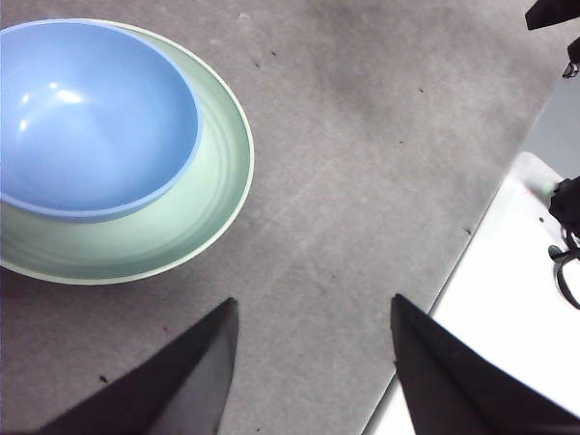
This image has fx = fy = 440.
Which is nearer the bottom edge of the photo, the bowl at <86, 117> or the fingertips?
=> The fingertips.
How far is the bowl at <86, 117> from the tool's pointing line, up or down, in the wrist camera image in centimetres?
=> Up by 2.4 cm.
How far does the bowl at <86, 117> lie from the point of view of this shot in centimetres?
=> 28.7 cm.
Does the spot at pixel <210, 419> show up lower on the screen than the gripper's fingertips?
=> Yes.
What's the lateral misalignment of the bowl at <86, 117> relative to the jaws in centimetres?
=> Left by 15.0 cm.
